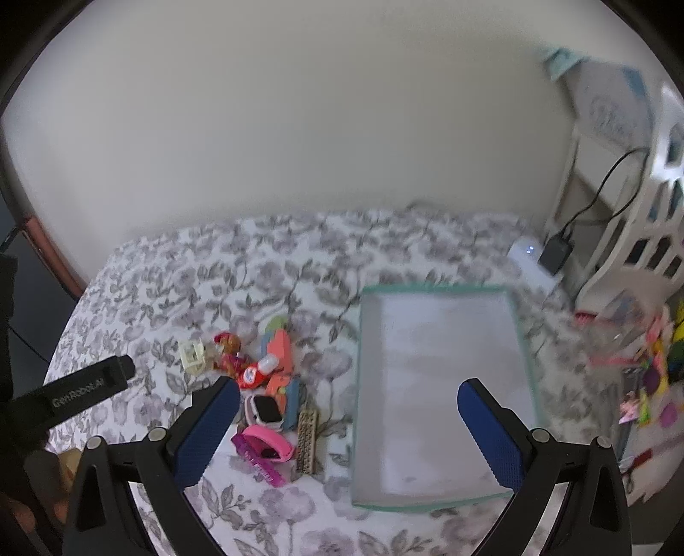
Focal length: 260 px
Which is further into the scene, the spot at pixel column 207, row 249 or the shallow rectangular tray located at column 363, row 384?

the spot at pixel column 207, row 249

How far into the scene is the spot at pixel column 479, row 120, counting from the camera? A rough figure will do.

roughly 39 centimetres

What is the Euclidean distance between the spot at pixel column 157, row 243 and the shallow rectangular tray located at column 363, row 384? A rough figure will do.

roughly 65 centimetres

how far between the spot at pixel column 451, row 217 and the spot at pixel column 332, row 196
A rough figure will do.

roughly 27 centimetres

What's the camera's distance to the spot at pixel column 451, row 217? A rough figure will do.

roughly 52 centimetres

Give me the range from the camera to the spot at pixel column 175, row 368. A rough figure will do.

roughly 35 centimetres

What's the depth of the spot at pixel column 411, row 367 in this frame? A rough figure will do.

roughly 33 centimetres

What distance separates the spot at pixel column 411, row 367 from the spot at pixel column 175, row 368? A rough figure will do.

roughly 36 centimetres

